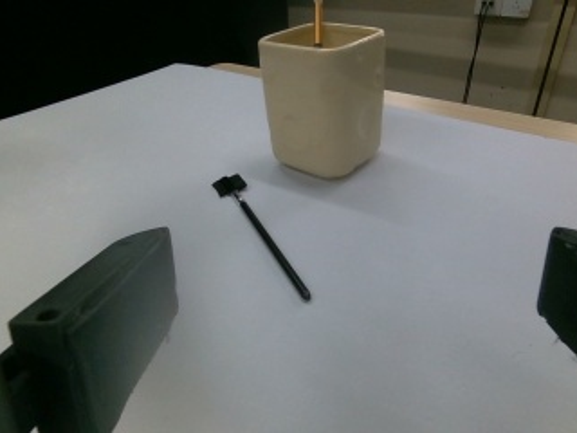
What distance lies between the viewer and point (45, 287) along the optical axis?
266 mm

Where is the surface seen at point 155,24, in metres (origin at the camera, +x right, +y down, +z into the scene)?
(-0.347, -0.508, 1.064)

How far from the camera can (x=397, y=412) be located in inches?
6.80

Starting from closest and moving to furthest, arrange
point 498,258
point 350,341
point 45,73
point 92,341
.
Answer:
point 92,341 < point 350,341 < point 498,258 < point 45,73

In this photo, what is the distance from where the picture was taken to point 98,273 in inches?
2.86

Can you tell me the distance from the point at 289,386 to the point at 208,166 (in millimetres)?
242

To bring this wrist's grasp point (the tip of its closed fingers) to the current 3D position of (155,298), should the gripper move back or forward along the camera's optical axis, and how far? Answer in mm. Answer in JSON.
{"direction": "back", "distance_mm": 29}

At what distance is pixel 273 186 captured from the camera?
33.9 centimetres

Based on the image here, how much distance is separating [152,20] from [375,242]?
1.034 m

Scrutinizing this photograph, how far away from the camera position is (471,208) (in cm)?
28.7

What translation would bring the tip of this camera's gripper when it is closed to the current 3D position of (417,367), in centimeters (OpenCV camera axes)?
(4.6, 6.9, 7.8)

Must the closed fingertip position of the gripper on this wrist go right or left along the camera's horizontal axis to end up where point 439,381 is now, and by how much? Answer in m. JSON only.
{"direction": "right", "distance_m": 0.054}

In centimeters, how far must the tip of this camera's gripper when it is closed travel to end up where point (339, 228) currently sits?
17.4

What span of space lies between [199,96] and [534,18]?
1.209m

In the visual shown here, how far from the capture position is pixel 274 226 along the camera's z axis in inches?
11.55

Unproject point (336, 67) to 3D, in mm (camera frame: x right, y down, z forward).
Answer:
(34, -106, 275)

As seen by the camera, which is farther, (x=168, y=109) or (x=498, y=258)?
(x=168, y=109)

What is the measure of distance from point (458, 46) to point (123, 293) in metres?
1.555

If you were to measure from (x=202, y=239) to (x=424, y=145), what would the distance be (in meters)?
0.230

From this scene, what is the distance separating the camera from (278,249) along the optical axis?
0.869 ft

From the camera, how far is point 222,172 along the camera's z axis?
0.368m

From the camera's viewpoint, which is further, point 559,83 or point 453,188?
point 559,83

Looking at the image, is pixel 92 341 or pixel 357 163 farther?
pixel 357 163

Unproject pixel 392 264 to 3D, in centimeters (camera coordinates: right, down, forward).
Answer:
(6.7, 3.1, 24.8)

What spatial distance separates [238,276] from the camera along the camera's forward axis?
0.837 feet

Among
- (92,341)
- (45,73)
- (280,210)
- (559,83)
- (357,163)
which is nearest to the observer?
(92,341)

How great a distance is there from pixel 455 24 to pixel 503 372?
1.444 meters
